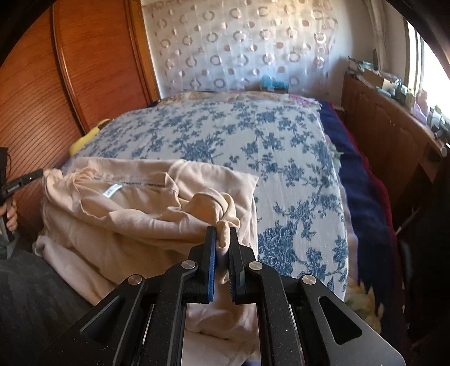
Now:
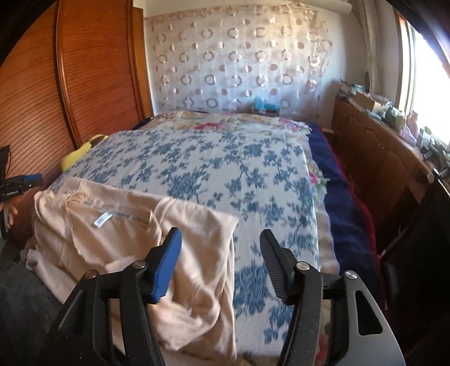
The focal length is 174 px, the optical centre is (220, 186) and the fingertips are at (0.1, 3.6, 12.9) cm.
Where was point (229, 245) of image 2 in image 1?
[251, 203]
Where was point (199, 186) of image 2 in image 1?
[213, 151]
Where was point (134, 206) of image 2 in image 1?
[145, 174]
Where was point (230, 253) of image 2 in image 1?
[252, 212]
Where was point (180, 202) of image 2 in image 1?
[195, 163]
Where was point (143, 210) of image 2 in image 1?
[155, 175]
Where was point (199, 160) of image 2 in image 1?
[212, 127]
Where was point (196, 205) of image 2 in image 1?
[212, 165]
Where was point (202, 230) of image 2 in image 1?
[221, 189]
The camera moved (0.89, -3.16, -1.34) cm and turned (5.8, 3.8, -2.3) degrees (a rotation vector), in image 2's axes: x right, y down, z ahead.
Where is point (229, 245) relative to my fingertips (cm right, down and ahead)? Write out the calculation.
In image 1: (251, 203)
Lens distortion: too large to triangulate
Estimated depth ≈ 20.7 cm
Right of the camera ≈ 1.2 cm
Down from the camera ≈ 7.2 cm
Offset = (right, down, depth) − fingertips = (1.2, 7.2, 20.7) − (0.1, 3.6, 12.9) = (1.1, 3.6, 7.8) cm
Between the fingers? no
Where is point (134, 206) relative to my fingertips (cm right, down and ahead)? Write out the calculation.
In image 1: (145, 174)
Lens distortion: too large to triangulate
Estimated depth ≈ 25.6 cm
Right of the camera ≈ -13.9 cm
Down from the camera ≈ 3.2 cm
Offset = (right, down, depth) − fingertips = (-13.9, 3.2, 25.6) − (0.1, 3.6, 12.9) = (-14.0, -0.4, 12.7) cm
Between the fingers? no
